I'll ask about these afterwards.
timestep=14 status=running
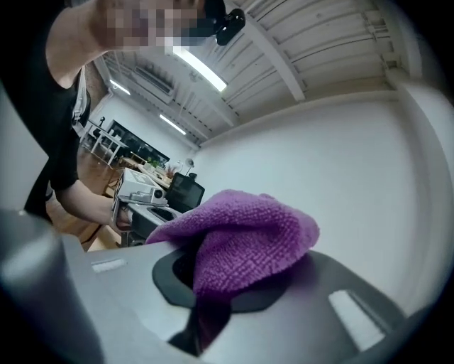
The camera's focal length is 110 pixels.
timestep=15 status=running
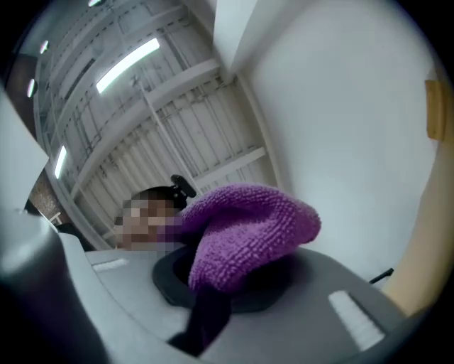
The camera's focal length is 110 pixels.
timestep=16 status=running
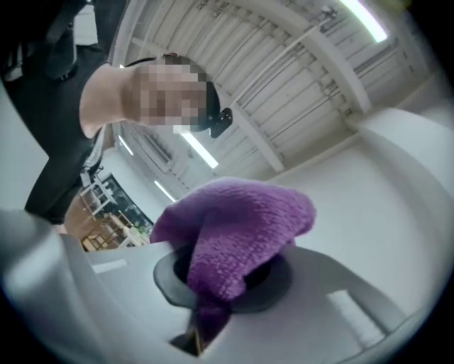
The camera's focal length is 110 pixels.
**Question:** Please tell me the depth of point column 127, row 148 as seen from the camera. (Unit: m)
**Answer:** approximately 3.77 meters

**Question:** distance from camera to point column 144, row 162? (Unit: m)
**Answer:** approximately 4.20 meters

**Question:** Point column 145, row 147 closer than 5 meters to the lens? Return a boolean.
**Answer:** true

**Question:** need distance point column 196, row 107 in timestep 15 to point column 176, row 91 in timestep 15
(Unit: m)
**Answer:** approximately 0.42 meters

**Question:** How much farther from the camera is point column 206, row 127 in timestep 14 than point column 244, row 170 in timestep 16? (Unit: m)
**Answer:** 1.35 meters

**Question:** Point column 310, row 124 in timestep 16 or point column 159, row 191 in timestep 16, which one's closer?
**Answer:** point column 310, row 124 in timestep 16

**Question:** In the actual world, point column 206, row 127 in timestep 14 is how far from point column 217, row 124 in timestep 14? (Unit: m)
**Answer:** approximately 0.67 meters

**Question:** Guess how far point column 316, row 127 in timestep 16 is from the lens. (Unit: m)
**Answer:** approximately 1.26 meters

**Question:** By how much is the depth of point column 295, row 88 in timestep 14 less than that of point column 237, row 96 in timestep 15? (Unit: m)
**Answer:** 0.53 meters

